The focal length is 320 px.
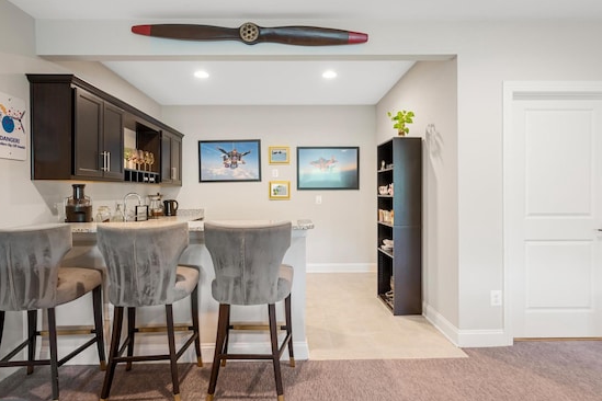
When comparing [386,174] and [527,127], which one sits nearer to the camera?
[527,127]

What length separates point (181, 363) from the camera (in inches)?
91.9

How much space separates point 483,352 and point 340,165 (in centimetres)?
304

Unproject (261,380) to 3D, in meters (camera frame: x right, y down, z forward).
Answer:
(-0.25, 1.15, 2.12)

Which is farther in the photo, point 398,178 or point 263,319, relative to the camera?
point 398,178

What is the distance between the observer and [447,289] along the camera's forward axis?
8.88 feet

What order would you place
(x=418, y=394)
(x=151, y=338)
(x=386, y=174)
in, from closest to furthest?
(x=418, y=394)
(x=151, y=338)
(x=386, y=174)

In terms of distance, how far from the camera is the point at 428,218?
3085mm

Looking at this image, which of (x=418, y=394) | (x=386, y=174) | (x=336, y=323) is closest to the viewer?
(x=418, y=394)

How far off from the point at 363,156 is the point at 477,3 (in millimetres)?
2765

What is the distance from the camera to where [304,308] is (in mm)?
2381

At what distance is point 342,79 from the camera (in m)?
3.70

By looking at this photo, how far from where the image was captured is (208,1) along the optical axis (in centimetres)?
221

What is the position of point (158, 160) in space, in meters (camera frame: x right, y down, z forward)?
(-1.77, -0.50, 4.04)

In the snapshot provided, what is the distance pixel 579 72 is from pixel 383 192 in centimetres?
191

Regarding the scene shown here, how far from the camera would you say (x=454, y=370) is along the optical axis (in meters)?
2.21

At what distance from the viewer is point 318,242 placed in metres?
4.91

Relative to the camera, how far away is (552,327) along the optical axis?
262 centimetres

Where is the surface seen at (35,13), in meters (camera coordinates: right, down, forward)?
(-1.94, -1.37, 2.34)

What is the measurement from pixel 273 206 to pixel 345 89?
198 centimetres

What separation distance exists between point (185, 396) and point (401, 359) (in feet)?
4.81

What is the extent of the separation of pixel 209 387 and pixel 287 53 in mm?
2332

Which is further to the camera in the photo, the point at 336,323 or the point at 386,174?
the point at 386,174
